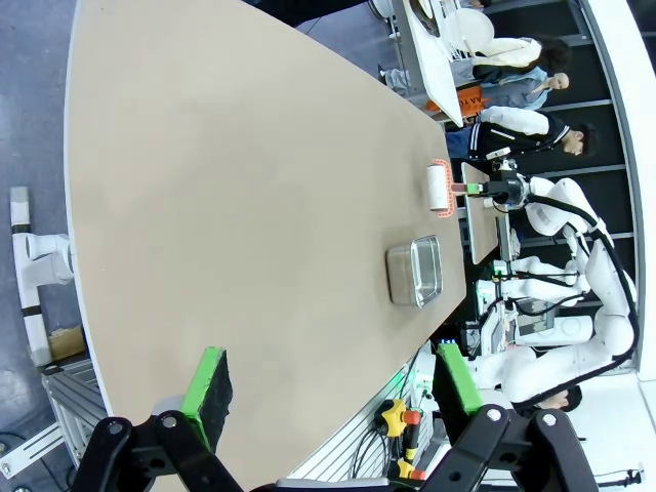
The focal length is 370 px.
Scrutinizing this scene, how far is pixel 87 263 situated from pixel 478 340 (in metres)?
2.23

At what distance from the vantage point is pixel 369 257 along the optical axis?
619 millimetres

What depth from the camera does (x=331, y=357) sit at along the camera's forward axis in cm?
49.6

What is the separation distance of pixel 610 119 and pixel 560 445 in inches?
199.01

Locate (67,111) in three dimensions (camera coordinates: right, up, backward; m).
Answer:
(-0.201, 0.109, -0.224)

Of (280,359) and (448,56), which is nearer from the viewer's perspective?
(280,359)

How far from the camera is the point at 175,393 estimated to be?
0.952 feet

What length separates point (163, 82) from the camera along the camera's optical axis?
303 mm

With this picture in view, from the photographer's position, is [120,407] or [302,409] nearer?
[120,407]

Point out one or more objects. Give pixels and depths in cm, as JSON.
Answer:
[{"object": "pan", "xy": [415, 271], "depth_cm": 64.8}]

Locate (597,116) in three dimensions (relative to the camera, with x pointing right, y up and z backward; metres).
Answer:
(3.320, 1.665, -3.510)

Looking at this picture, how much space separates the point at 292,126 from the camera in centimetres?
47.2

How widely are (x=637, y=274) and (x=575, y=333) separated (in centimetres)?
108.6

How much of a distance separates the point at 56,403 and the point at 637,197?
515.4 cm

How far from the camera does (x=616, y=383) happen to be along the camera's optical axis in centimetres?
298.1

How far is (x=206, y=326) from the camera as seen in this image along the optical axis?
12.97 inches

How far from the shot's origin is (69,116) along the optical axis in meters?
0.23

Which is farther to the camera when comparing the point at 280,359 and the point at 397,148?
the point at 397,148
